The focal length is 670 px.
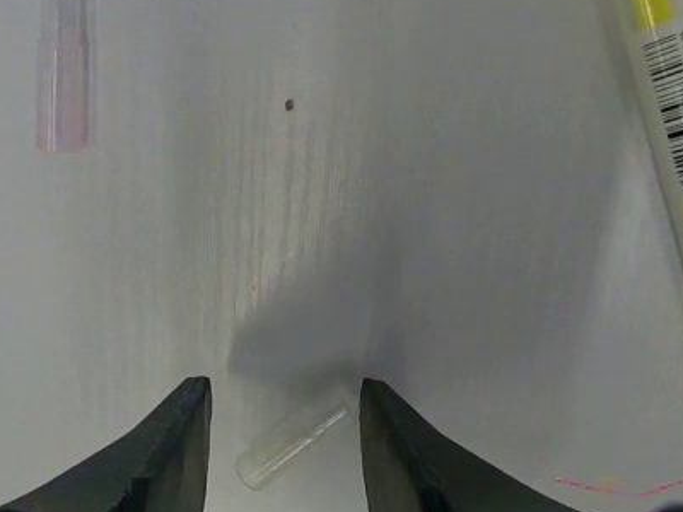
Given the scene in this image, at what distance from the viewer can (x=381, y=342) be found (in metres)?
0.146

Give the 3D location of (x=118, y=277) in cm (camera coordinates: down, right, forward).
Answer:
(0.5, -5.3, 15.7)

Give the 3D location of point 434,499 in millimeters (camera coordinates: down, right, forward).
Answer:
(30, 12, 82)

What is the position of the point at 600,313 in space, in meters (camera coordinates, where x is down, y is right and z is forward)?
(0.011, 0.051, 0.134)

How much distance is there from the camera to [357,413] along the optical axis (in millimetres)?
152

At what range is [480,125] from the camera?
13.1 centimetres

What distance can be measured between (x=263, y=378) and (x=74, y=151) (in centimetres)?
6.8

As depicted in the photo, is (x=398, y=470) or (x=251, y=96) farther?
(x=251, y=96)

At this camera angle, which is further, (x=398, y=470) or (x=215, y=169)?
(x=215, y=169)

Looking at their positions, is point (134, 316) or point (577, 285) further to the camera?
point (134, 316)

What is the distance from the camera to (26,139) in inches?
6.02

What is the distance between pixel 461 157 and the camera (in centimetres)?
13.3

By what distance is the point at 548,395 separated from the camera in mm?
141

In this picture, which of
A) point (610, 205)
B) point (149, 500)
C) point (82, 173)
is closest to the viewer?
point (149, 500)

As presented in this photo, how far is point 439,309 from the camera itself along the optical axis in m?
0.141

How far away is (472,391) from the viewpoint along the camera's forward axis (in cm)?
14.4

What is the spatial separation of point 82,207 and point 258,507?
0.086m

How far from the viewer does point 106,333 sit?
0.530ft

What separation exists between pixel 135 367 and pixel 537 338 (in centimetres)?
9.5

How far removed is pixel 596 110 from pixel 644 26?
15 millimetres

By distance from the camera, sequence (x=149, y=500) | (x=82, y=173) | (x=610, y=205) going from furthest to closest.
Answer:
(x=82, y=173) → (x=610, y=205) → (x=149, y=500)

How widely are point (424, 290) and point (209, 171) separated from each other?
0.053 m
